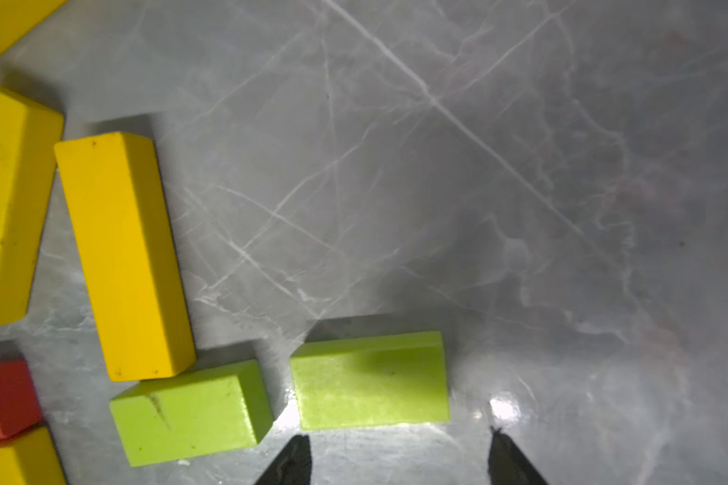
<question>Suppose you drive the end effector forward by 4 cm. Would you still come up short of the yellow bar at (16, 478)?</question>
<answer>no</answer>
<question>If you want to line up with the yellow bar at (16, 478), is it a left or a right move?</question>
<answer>left</answer>
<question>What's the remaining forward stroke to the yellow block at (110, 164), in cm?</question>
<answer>approx. 6.0 cm</answer>
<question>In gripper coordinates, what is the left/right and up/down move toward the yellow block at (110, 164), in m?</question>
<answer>0.107 m to the left / 0.069 m up</answer>
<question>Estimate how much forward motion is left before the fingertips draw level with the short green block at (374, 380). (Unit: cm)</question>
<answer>approx. 2.7 cm</answer>
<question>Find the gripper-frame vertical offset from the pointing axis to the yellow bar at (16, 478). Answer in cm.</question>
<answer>5.2 cm down</answer>
